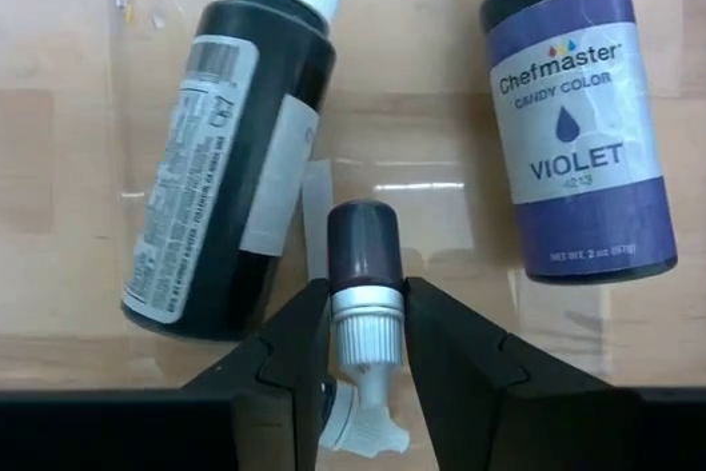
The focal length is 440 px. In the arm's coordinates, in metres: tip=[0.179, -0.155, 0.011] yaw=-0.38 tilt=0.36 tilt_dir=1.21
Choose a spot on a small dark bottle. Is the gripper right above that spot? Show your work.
Small dark bottle: pixel (365, 251)
Where the gripper would land: (375, 302)
Error right in the picture ≈ -0.003 m
Error up in the picture ≈ 0.014 m
Picture right, in the arm's axes = (cos(yaw), sin(yaw)) = (cos(-0.38), sin(-0.38)) = (0.929, -0.371)
Picture up, in the arm's axes = (-sin(yaw), cos(yaw)) = (0.371, 0.929)
Move = error right × picture right + error up × picture up = -0.003 × (0.929, -0.371) + 0.014 × (0.371, 0.929) = (0.002, 0.014) m
Target = tip + move = (0.179, -0.155) + (0.002, 0.014) = (0.181, -0.141) m
Distance to move = √(0.002² + 0.014²) = 0.014 m
Lined up (within 0.02 m)? 0.014 < 0.02, so yes
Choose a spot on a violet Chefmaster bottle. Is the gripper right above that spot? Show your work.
Violet Chefmaster bottle: pixel (577, 124)
Where the gripper would land: (375, 302)
Error right in the picture ≈ 0.044 m
Error up in the picture ≈ 0.043 m
Picture right, in the arm's axes = (cos(yaw), sin(yaw)) = (cos(-0.38), sin(-0.38)) = (0.929, -0.371)
Picture up, in the arm's axes = (-sin(yaw), cos(yaw)) = (0.371, 0.929)
Move = error right × picture right + error up × picture up = 0.044 × (0.929, -0.371) + 0.043 × (0.371, 0.929) = (0.057, 0.024) m
Target = tip + move = (0.179, -0.155) + (0.057, 0.024) = (0.236, -0.131) m
Distance to move = √(0.057² + 0.024²) = 0.062 m
Lined up (within 0.02 m)? 0.062 ≥ 0.02, so no
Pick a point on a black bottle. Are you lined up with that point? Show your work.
Black bottle: pixel (223, 164)
Where the gripper would land: (375, 302)
Error right in the picture ≈ -0.032 m
Error up in the picture ≈ 0.032 m
Picture right, in the arm's axes = (cos(yaw), sin(yaw)) = (cos(-0.38), sin(-0.38)) = (0.929, -0.371)
Picture up, in the arm's axes = (-sin(yaw), cos(yaw)) = (0.371, 0.929)
Move = error right × picture right + error up × picture up = -0.032 × (0.929, -0.371) + 0.032 × (0.371, 0.929) = (-0.018, 0.042) m
Target = tip + move = (0.179, -0.155) + (-0.018, 0.042) = (0.161, -0.113) m
Distance to move = √((-0.018)² + 0.042²) = 0.046 m
Lined up (within 0.02 m)? 0.046 ≥ 0.02, so no
